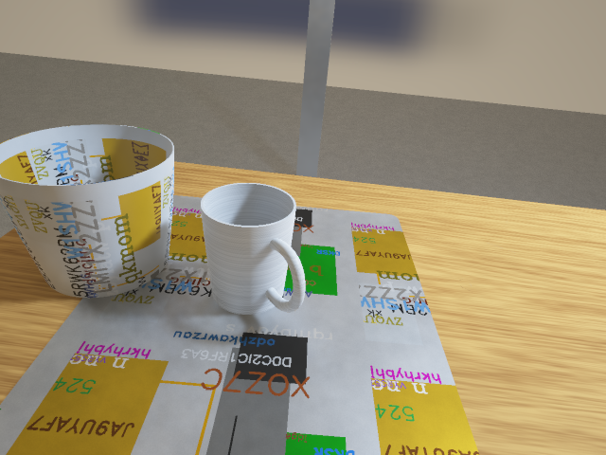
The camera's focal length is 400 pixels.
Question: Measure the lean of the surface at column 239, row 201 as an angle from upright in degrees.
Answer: 3

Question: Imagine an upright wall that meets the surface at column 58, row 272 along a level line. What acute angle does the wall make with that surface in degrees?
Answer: 9

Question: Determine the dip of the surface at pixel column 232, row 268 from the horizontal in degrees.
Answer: 86

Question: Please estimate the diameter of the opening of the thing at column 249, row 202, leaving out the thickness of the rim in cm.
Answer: 7.8

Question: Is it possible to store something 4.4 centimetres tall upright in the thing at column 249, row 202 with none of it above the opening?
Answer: yep

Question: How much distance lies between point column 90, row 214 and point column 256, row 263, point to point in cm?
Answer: 13.6

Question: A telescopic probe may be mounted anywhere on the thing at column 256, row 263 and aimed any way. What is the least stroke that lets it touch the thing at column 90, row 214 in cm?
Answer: 3.9

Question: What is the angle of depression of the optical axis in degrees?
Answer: 31

